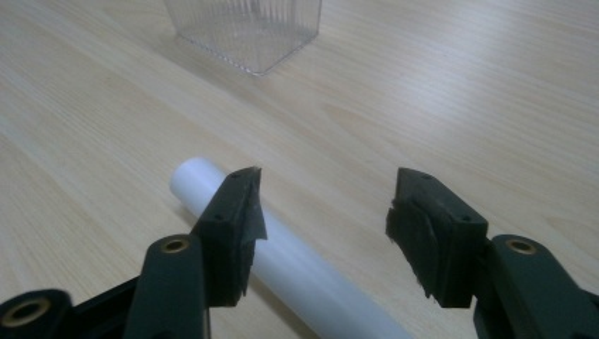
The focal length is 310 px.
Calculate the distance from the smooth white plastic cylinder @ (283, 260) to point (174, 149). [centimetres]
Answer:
Around 10.6 centimetres.
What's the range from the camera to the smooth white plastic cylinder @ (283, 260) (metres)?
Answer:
Around 0.128 metres.
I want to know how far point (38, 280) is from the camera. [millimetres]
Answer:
Around 143 millimetres.
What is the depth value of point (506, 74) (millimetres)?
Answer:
Around 237 millimetres.
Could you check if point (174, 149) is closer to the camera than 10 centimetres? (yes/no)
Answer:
No.
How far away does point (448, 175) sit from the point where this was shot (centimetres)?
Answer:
Around 18.0 centimetres.
